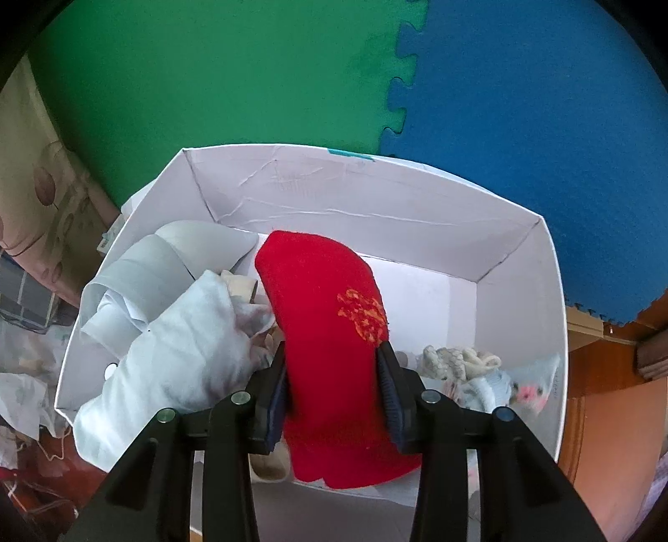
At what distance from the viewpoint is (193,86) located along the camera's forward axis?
23.7cm

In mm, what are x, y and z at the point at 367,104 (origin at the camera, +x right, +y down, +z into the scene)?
(42, -212, 251)

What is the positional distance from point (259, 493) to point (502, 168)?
430 millimetres

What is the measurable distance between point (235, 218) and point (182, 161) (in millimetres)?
83

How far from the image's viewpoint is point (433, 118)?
9.58 inches

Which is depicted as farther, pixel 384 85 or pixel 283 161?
pixel 384 85

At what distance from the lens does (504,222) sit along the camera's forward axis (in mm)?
153

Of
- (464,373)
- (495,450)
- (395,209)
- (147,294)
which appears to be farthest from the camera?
(395,209)

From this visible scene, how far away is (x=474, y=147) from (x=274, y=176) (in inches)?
9.98

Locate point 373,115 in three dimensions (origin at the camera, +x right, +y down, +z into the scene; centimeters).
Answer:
(5.0, -20.4, 26.4)

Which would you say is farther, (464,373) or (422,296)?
(422,296)

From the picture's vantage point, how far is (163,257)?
0.430 feet

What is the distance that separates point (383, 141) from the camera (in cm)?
29.4

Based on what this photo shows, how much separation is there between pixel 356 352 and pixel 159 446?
7.5 cm

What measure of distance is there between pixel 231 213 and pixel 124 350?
169mm

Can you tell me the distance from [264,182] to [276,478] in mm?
205

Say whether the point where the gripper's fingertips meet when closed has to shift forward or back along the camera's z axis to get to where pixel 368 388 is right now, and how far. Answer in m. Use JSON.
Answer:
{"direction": "back", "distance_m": 0.039}

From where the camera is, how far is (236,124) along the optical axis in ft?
0.982

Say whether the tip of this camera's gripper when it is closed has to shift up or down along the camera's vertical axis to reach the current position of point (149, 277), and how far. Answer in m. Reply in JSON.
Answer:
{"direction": "up", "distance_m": 0.039}

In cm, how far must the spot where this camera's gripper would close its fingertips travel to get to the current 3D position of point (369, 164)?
11.7

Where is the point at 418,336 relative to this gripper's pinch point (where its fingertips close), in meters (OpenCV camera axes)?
(0.073, 0.010, 0.081)

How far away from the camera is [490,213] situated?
5.99 inches

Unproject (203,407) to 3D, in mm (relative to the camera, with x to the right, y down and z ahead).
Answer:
(-47, 46, 77)

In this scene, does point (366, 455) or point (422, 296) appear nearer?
point (366, 455)

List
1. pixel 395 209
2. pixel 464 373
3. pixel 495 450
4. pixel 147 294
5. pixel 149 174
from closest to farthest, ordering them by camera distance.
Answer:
pixel 495 450 → pixel 147 294 → pixel 464 373 → pixel 395 209 → pixel 149 174

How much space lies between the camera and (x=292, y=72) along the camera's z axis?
0.225m

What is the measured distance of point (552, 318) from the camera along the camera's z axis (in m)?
0.112
